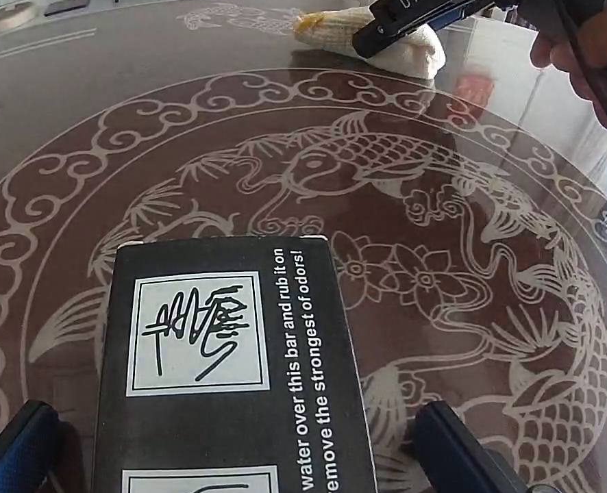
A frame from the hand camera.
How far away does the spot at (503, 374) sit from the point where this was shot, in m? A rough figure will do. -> 0.13 metres.
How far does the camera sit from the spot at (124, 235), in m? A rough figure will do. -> 0.15 metres.
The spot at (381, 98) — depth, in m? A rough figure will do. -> 0.24 metres.
